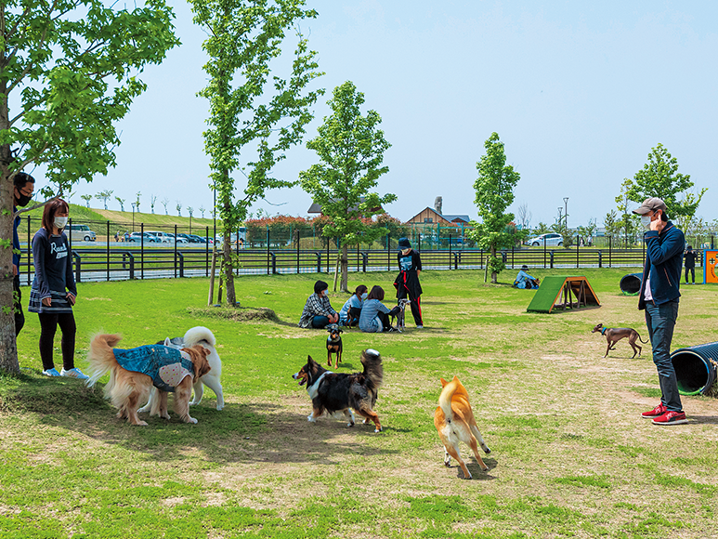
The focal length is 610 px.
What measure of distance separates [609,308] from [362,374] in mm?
14067

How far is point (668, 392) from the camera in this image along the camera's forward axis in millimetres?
5691

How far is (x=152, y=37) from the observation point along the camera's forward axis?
6.35 meters

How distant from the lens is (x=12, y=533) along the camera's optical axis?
331cm

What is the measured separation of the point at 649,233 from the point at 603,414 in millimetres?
1902

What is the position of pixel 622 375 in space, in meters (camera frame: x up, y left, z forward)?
(-1.45, -3.61, 8.13)

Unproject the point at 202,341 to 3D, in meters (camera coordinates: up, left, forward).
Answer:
(-0.69, 1.49, 5.87)

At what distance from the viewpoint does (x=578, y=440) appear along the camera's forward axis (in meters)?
5.16

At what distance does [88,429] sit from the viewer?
5.22 m

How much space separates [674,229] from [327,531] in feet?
13.9

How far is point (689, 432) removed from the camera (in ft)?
17.6

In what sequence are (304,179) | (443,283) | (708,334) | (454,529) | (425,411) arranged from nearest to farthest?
(454,529) < (425,411) < (708,334) < (304,179) < (443,283)

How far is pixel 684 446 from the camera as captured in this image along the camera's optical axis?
16.3ft

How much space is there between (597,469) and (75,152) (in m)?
5.29

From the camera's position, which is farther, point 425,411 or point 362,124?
point 362,124

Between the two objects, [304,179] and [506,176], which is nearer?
[304,179]

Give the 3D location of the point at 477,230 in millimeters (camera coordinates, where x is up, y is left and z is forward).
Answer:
(2003, -6044, 30505)

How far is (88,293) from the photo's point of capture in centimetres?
1643

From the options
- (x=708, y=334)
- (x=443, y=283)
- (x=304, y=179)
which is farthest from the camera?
(x=443, y=283)

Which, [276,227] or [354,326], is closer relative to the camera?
[354,326]

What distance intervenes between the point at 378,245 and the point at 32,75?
58.0 m

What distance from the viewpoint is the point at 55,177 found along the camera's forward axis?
599 cm

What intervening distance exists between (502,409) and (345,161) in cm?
1702
